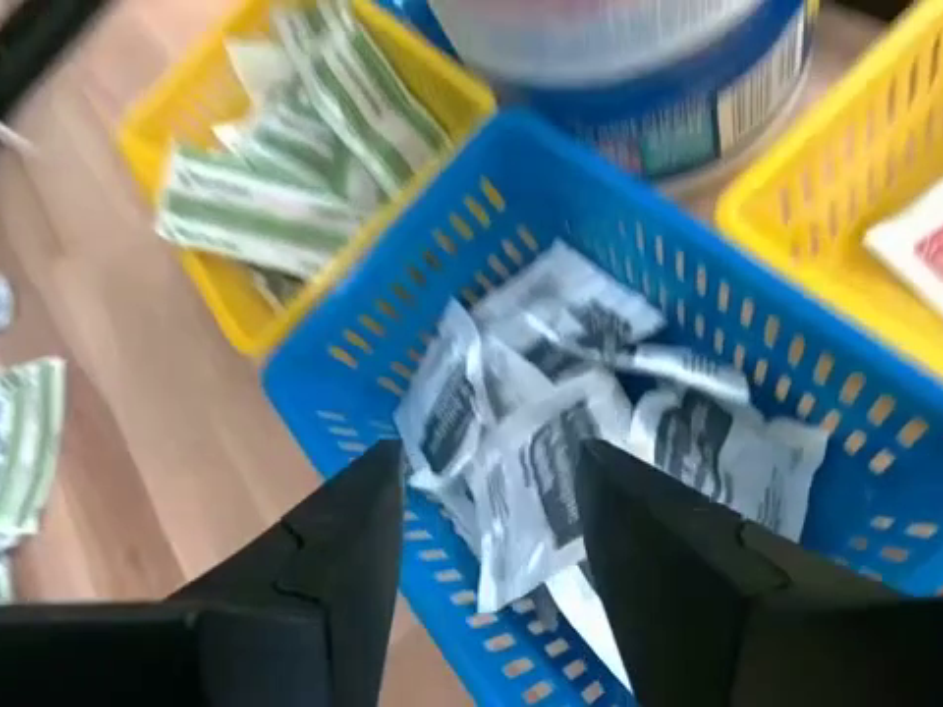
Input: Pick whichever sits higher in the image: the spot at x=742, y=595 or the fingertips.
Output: the fingertips
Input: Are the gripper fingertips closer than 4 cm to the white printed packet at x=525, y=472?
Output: no
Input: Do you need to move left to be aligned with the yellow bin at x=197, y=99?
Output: yes
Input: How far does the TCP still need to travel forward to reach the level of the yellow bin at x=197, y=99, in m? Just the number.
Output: 0.208
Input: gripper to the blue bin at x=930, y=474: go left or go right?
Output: right
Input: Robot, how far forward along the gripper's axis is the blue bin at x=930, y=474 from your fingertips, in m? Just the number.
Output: 0.021
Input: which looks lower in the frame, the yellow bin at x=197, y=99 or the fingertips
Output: the fingertips
